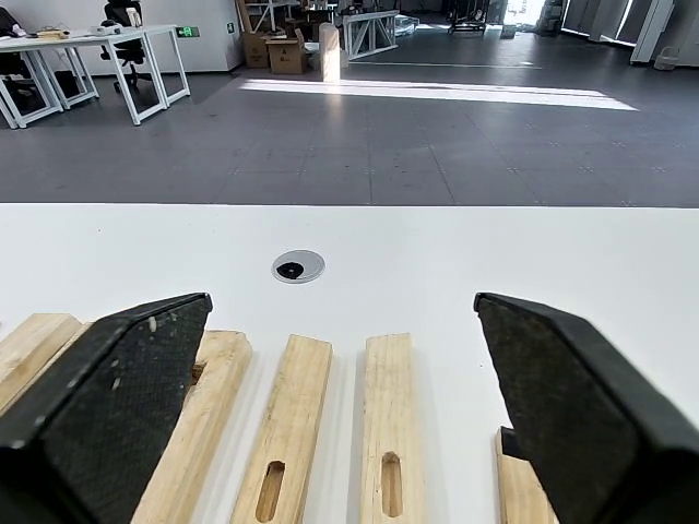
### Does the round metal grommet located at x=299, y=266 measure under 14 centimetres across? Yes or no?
Yes

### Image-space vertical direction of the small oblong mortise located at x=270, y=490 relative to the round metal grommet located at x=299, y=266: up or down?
Down

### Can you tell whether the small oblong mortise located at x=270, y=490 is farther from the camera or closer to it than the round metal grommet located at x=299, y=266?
Closer

